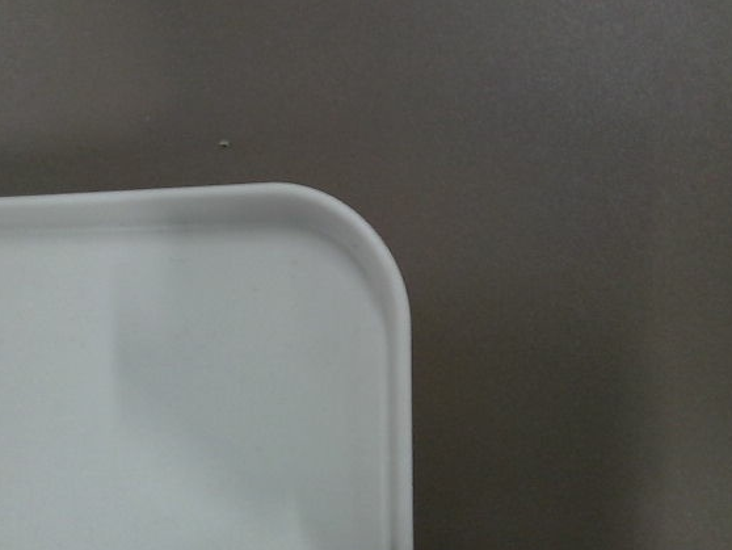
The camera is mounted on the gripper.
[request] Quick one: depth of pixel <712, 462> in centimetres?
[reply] 18.3 cm
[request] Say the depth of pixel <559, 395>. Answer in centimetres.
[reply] 19.2 cm
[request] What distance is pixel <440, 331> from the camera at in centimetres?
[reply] 19.9 cm
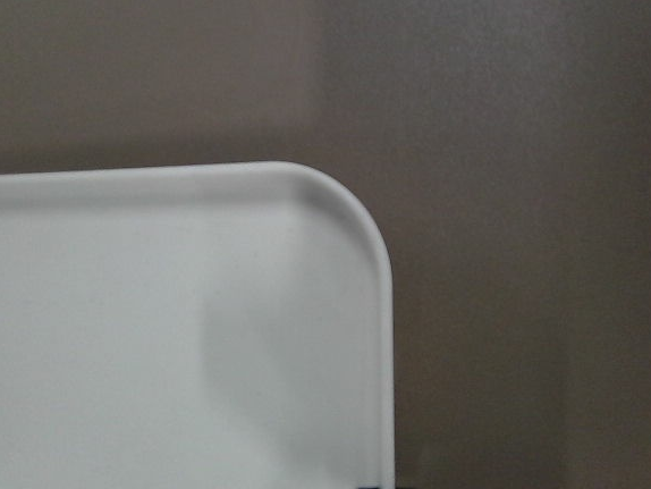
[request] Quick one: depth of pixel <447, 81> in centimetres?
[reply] 16.9 cm
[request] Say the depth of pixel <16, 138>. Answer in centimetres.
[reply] 20.7 cm
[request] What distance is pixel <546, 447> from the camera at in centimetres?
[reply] 16.5 cm
